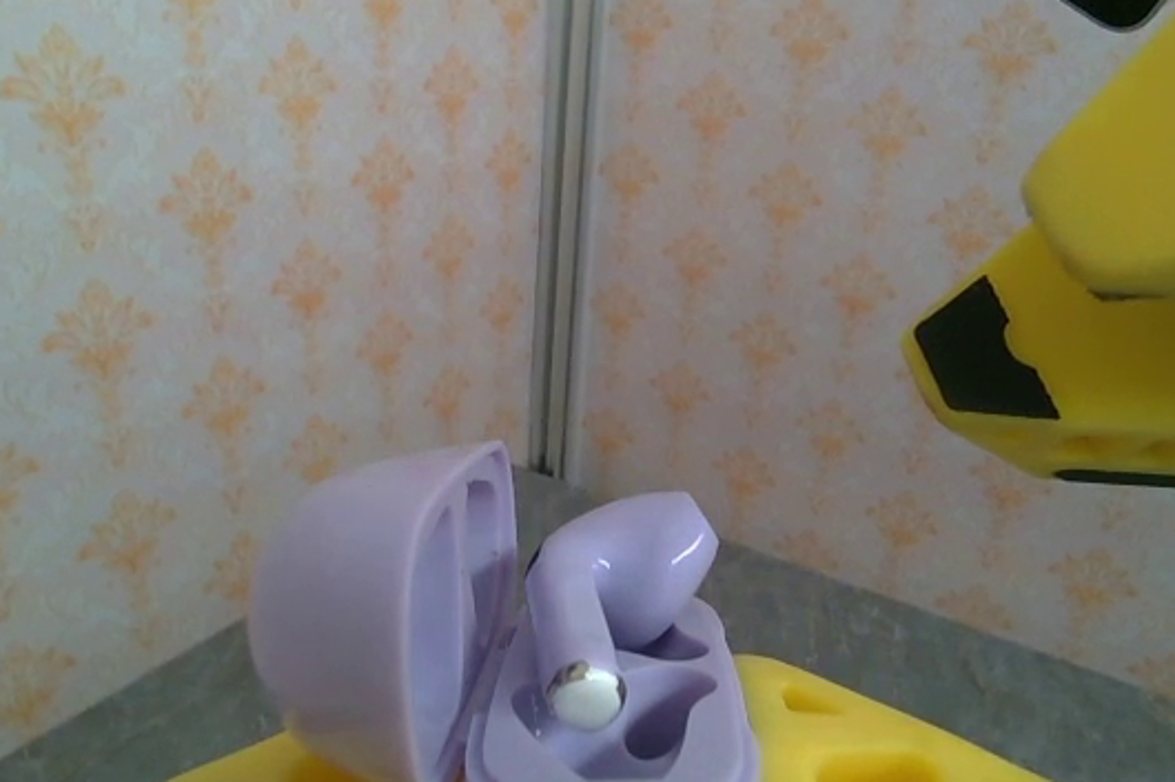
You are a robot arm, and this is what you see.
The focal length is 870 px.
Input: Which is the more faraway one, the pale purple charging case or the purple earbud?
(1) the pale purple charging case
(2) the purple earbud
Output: 2
